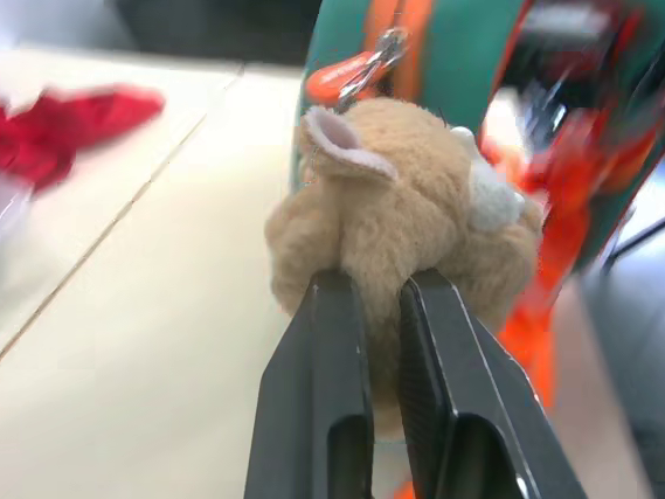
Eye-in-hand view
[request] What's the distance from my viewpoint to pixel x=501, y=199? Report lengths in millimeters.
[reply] I'd estimate 100 millimeters.
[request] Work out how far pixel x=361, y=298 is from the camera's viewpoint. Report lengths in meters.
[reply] I'd estimate 0.083 meters.
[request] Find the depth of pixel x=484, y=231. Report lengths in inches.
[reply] 3.9 inches, roughly.
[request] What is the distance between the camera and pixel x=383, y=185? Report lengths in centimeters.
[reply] It's 8.9 centimeters away.
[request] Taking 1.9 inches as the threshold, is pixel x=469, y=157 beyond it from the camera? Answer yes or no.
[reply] Yes
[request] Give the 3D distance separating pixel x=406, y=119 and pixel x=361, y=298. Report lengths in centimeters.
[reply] 4.7 centimeters or so.
